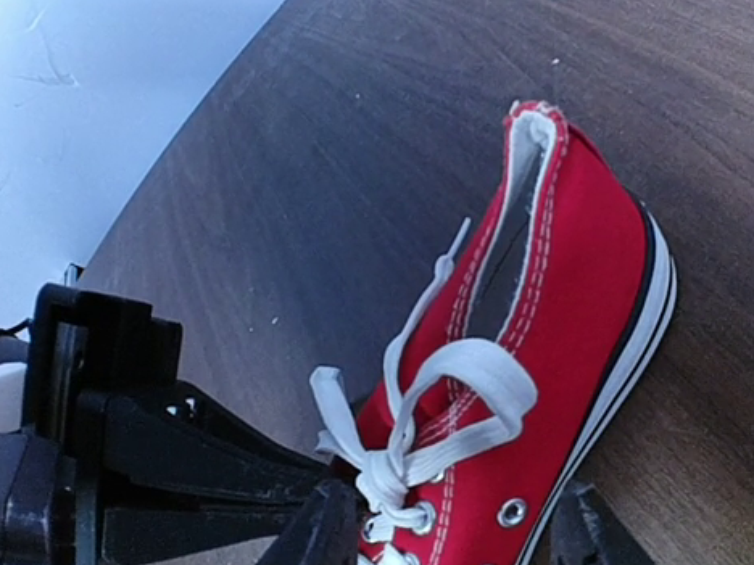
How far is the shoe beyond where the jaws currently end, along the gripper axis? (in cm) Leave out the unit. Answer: 4.3
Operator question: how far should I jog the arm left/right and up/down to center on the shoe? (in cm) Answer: right 1.8 and up 0.6
